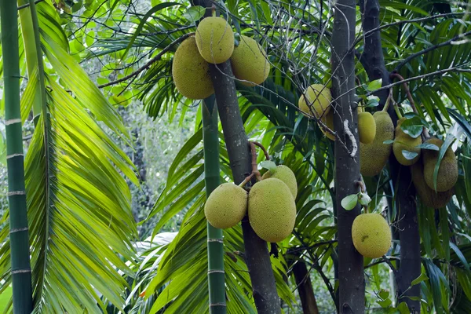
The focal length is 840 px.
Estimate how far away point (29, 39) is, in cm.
492.9
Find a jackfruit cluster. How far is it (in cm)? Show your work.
Location: (216, 53)
Edges: (172, 66), (264, 51)
Span in pixels = √((264 - 172)² + (66 - 51)²) = 93 px
True span ≈ 48.5 cm
Depth = focal length · true span / span in pixels = 840 · 48.5 / 93 = 438.1 cm
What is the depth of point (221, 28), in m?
4.116
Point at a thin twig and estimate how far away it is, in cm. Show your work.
Location: (405, 22)
Edges: (353, 43), (465, 12)
Span in pixels = √((465 - 353)² + (43 - 12)²) = 116 px
True span ≈ 59.7 cm
Depth = focal length · true span / span in pixels = 840 · 59.7 / 116 = 432.3 cm
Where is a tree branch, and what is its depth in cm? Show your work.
Location: (148, 62)
Edges: (98, 87), (194, 33)
Span in pixels = √((194 - 98)² + (87 - 33)²) = 110 px
True span ≈ 60.4 cm
Depth = focal length · true span / span in pixels = 840 · 60.4 / 110 = 461.2 cm
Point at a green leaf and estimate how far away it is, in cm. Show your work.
Location: (441, 156)
Edges: (433, 188), (449, 133)
Span in pixels = √((449 - 433)² + (188 - 133)²) = 57 px
True span ≈ 33.6 cm
Depth = focal length · true span / span in pixels = 840 · 33.6 / 57 = 495.2 cm
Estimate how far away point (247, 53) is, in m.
4.349
